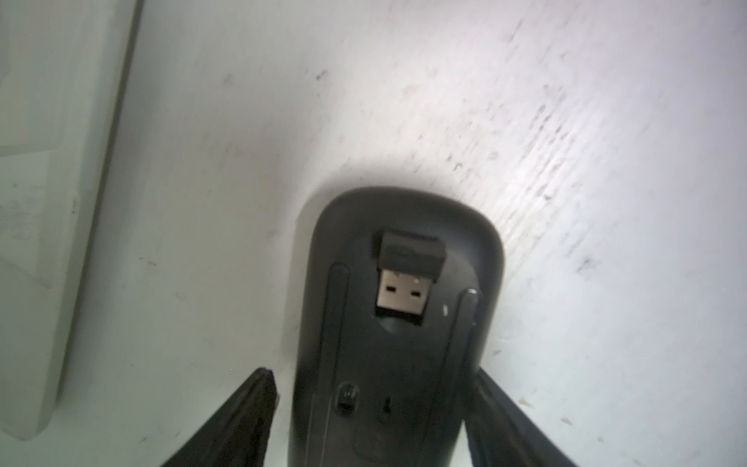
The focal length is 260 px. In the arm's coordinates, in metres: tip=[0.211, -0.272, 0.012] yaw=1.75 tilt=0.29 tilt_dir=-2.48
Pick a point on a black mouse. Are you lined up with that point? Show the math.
Black mouse: at (398, 364)
Going straight down, the gripper lands at: (369, 379)
Error right in the picture: about 0.011 m
Error up in the picture: about 0.020 m
Picture right, in the arm's axes = (cos(yaw), sin(yaw)) = (cos(1.75), sin(1.75)) = (-0.178, 0.984)
Picture up, in the arm's axes = (-sin(yaw), cos(yaw)) = (-0.984, -0.178)
Move = error right * picture right + error up * picture up = 0.011 * (-0.178, 0.984) + 0.020 * (-0.984, -0.178) = (-0.022, 0.007) m
New position = tip + move = (0.211, -0.272) + (-0.022, 0.007) = (0.189, -0.265) m
Length of the move = sqrt((-0.022)^2 + 0.007^2) = 0.023 m
Lined up (within 0.02 m)? 0.023 >= 0.02, so no
